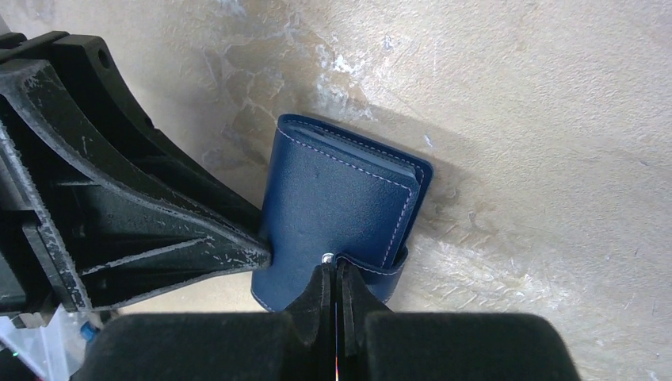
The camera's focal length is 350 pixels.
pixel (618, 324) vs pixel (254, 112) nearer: Pixel (618, 324)
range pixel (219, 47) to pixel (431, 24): 110 mm
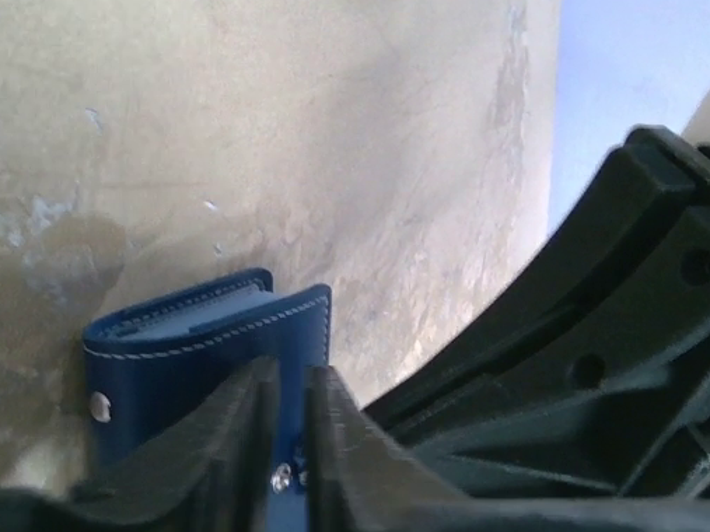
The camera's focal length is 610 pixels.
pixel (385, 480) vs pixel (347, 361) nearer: Pixel (385, 480)
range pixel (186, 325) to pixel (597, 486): 117 mm
